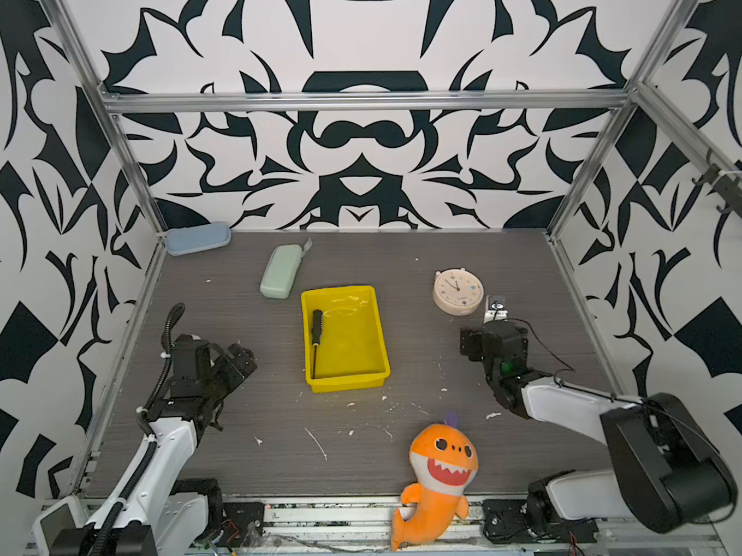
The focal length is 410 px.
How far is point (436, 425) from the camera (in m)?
0.81
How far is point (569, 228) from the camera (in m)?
1.23
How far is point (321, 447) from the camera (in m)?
0.84
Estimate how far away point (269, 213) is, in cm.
123.9
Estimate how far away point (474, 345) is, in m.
0.85
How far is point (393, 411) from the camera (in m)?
0.89
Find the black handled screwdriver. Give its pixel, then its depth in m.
(318, 314), 1.026 m
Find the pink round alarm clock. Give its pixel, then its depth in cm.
(456, 291), 107.0 cm
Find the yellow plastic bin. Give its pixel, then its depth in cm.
(344, 338), 101.6 cm
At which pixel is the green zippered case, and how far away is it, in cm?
(279, 276), 108.5 cm
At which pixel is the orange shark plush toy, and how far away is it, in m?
(442, 454), 0.756 m
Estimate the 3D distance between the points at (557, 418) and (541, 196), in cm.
78.0
